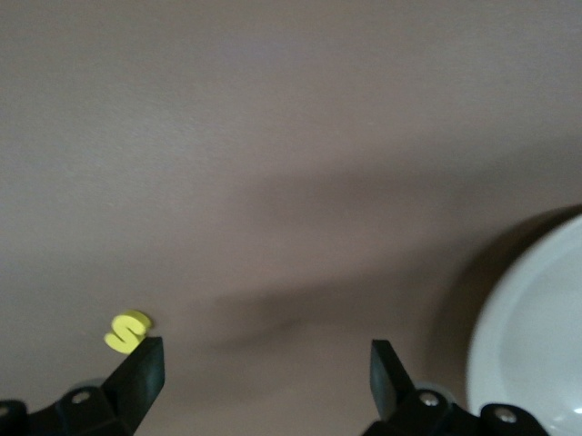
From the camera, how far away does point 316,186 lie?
0.655 ft

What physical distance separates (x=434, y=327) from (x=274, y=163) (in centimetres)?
13.7

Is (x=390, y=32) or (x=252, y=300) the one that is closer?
(x=390, y=32)

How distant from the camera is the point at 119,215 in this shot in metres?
0.20

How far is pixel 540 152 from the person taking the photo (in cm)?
19.5

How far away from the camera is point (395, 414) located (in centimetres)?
9.7

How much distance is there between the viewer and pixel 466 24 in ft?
0.61

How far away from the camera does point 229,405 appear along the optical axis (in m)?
0.22

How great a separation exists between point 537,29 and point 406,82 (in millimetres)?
73

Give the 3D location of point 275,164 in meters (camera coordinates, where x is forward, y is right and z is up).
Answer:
(0.198, -0.010, 0.031)

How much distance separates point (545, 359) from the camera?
0.687 ft

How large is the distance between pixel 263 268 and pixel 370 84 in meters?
0.12

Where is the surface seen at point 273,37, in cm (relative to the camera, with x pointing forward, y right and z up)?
(18.7, -1.1, 9.7)

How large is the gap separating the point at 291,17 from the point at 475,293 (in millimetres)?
188

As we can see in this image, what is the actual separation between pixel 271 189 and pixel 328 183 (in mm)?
33

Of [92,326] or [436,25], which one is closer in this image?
[436,25]

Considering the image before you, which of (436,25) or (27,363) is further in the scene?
(27,363)

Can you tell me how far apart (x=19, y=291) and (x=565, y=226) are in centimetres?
30.8

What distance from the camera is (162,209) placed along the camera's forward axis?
0.664 ft

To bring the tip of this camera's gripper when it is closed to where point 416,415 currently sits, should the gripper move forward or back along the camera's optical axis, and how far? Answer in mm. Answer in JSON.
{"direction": "back", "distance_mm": 67}

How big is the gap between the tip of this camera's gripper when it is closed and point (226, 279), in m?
0.06

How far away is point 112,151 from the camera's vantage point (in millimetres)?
197

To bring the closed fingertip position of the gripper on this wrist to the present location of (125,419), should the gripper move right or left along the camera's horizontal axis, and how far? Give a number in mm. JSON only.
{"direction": "left", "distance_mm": 45}

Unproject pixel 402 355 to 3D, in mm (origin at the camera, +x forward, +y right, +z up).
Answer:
(215, 67, -84)

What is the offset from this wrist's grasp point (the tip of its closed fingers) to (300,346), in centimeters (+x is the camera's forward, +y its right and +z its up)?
(5.2, 1.5, -1.8)
